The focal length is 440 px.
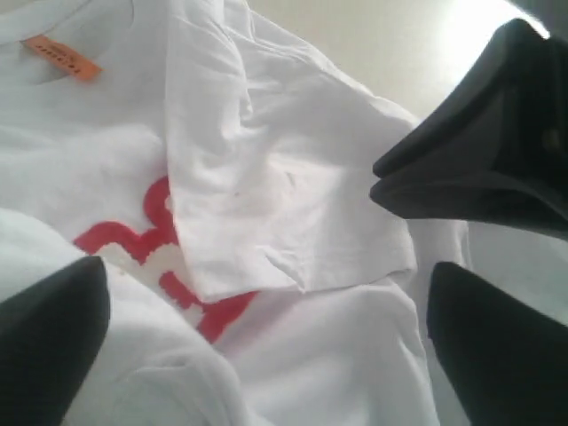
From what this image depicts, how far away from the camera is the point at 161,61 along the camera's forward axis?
0.286 m

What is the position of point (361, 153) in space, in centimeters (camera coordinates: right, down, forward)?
(5.2, -2.6, 28.8)

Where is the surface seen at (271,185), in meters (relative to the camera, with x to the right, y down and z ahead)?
(-0.007, -0.004, 0.260)

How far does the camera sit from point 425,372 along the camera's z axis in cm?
22.7

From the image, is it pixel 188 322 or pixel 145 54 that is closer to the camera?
pixel 188 322

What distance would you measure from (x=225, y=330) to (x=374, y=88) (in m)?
0.212

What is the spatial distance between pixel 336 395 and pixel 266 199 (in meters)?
0.110

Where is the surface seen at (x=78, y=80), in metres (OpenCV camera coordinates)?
(-0.121, -0.067, 0.262)

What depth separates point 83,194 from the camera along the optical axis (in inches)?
9.13

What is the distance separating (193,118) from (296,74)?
0.086m

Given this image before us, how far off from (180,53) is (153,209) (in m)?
0.110

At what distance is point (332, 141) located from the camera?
291 millimetres

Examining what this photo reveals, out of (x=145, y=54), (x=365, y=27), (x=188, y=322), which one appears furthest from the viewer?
(x=365, y=27)

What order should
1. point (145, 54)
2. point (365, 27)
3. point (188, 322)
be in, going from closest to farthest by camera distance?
point (188, 322) < point (145, 54) < point (365, 27)

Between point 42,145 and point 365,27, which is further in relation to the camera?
point 365,27

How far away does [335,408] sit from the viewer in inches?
8.63

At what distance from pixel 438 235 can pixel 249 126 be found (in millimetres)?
138

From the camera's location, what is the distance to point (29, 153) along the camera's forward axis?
0.233 m

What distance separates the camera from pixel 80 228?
22.4cm

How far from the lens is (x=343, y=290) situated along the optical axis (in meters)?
0.247

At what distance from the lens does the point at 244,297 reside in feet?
0.768

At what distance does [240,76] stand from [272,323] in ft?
0.526
